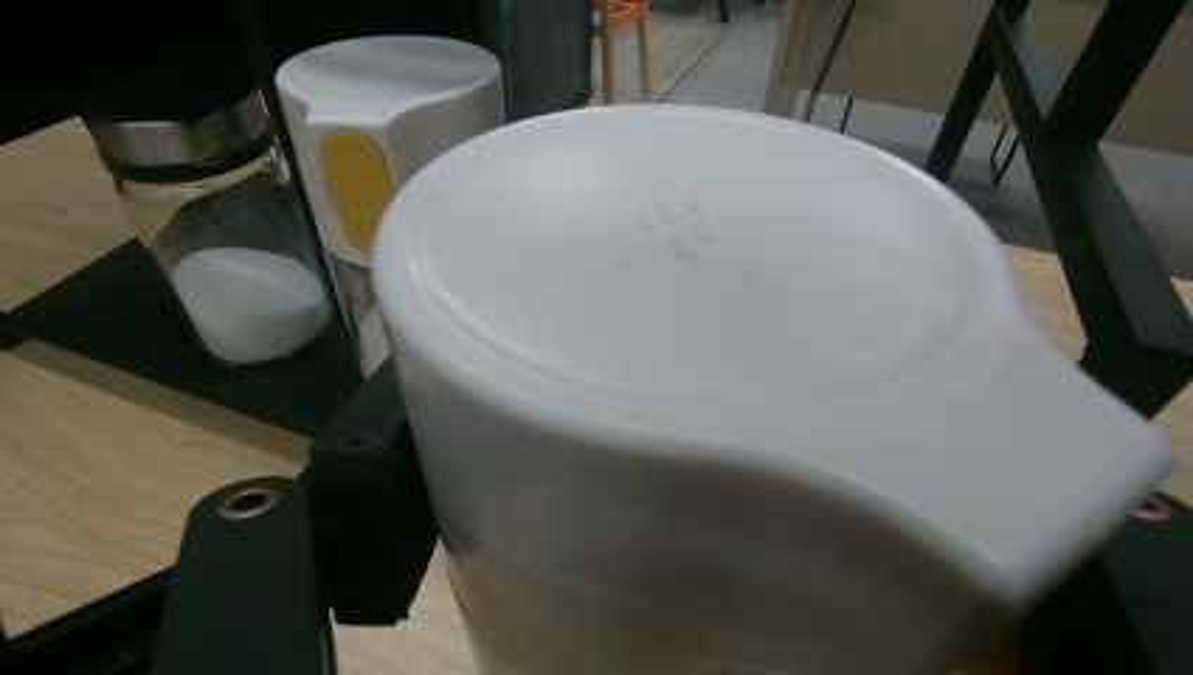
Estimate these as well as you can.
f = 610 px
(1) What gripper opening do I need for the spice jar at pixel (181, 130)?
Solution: Maybe 57 mm.
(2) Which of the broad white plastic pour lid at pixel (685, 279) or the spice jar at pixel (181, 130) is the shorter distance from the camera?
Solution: Should be the broad white plastic pour lid.
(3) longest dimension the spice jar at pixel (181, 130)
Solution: It comes to about 112 mm.
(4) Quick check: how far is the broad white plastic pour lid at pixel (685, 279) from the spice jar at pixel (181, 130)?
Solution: Roughly 211 mm.
